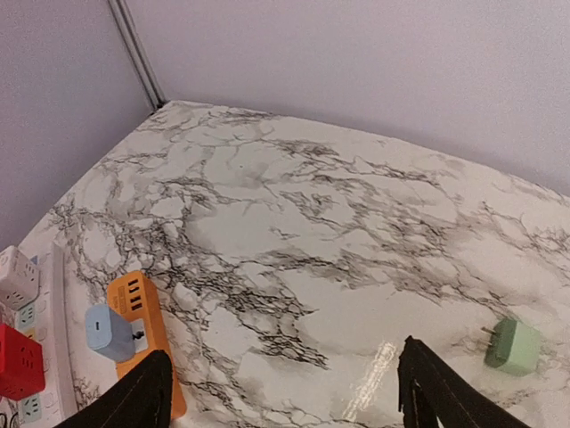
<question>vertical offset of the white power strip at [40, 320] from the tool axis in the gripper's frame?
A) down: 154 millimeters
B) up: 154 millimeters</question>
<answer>A</answer>
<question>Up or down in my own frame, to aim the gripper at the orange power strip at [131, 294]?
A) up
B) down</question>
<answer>B</answer>
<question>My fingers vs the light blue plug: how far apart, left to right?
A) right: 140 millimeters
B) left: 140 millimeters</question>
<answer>B</answer>
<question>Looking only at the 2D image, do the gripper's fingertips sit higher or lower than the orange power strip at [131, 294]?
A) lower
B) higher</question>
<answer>A</answer>
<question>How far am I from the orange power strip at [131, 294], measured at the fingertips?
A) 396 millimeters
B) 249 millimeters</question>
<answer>B</answer>
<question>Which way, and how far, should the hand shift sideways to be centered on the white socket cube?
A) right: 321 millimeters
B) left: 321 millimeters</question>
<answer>B</answer>
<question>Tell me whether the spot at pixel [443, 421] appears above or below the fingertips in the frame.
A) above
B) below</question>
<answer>B</answer>
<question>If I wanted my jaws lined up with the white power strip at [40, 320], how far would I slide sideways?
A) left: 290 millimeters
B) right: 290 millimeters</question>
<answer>A</answer>
